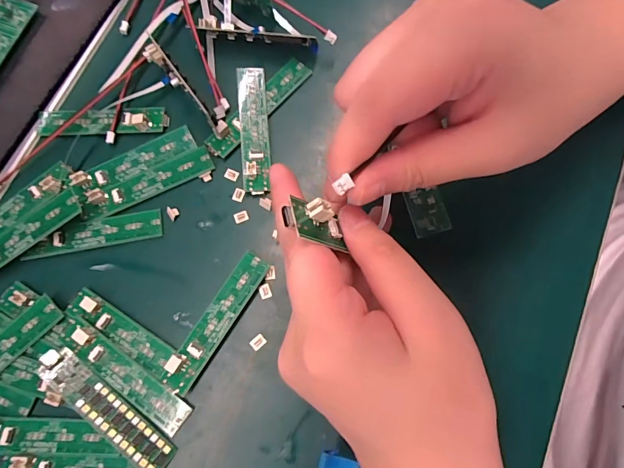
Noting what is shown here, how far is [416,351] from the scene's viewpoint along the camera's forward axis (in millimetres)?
124

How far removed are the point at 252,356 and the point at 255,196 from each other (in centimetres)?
9.4

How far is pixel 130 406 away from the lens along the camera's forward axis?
20.7 centimetres

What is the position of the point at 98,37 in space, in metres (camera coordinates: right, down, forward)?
(-0.147, -0.136, 0.267)

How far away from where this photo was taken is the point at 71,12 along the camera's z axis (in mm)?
272

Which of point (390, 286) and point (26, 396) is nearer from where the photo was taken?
point (390, 286)

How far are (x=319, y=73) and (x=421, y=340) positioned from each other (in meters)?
0.197

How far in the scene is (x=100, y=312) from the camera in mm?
219

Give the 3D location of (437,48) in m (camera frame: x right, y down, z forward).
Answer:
(0.039, -0.057, 0.120)

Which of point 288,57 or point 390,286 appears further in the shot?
point 288,57

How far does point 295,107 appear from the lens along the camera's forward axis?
9.88 inches

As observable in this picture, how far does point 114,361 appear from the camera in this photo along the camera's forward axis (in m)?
0.212

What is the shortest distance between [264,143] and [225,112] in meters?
0.035

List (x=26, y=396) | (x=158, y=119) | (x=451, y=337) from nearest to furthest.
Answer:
(x=451, y=337), (x=26, y=396), (x=158, y=119)

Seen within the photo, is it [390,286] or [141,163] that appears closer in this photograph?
[390,286]

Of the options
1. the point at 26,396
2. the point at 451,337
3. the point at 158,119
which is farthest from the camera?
the point at 158,119

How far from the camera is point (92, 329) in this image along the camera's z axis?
0.702ft

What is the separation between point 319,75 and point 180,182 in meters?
0.115

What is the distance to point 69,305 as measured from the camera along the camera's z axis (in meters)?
0.222

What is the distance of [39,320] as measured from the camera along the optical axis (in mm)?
216

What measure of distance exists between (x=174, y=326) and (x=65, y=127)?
0.149 m

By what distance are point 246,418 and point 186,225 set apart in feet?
0.379

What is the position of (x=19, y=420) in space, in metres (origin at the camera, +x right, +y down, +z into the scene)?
(-0.156, 0.100, 0.206)
